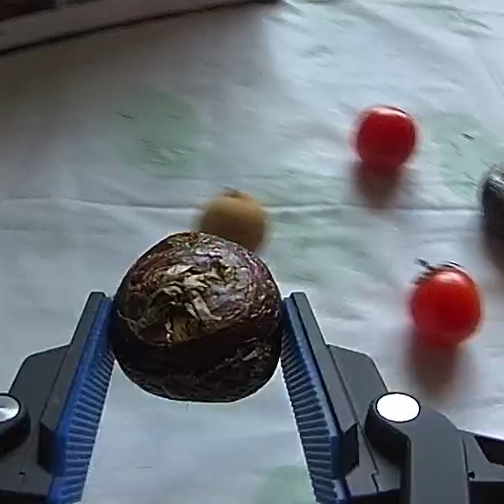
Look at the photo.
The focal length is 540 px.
Query: Scanning the image from right to left, is the dark rough fruit at (196,309) passed before the red tomato at (384,141)?
Result: no
Query: Suppose the dark rough fruit at (196,309) gets carried past the red tomato at (384,141) to its far side. Would it go right or left across the image?
Result: right
